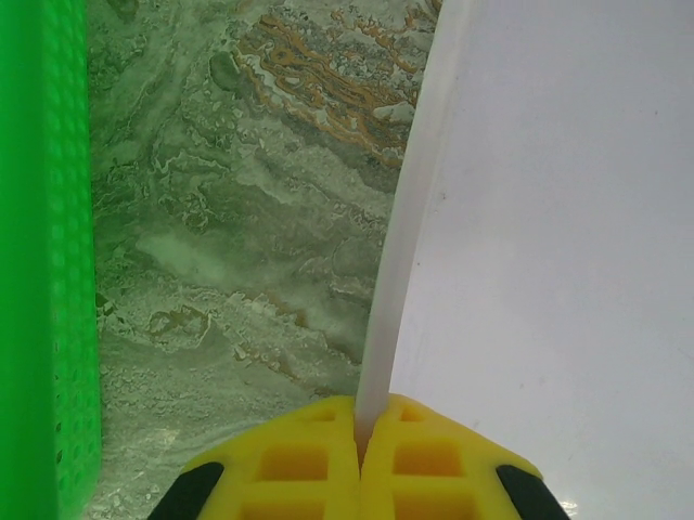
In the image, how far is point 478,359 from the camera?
0.163 metres

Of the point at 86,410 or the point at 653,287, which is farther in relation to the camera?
the point at 653,287

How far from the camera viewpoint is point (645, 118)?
168 mm

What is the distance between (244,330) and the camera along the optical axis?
0.156 m

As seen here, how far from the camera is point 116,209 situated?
6.04 inches

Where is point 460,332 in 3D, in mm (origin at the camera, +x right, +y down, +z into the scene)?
(41, 27, 162)

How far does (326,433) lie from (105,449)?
12.1 cm

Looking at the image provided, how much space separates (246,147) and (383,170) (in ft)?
0.169

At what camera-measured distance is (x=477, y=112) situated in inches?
6.53

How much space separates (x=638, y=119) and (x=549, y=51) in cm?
4.5

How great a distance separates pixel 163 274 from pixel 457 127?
0.407 ft

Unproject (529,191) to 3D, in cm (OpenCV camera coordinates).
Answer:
(6.9, -2.7, 16.6)

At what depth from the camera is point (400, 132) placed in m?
0.162

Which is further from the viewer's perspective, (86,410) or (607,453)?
(607,453)

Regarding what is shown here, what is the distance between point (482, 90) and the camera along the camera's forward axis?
166mm

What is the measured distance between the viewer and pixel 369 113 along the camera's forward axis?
16.1 centimetres

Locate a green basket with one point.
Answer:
(43,217)
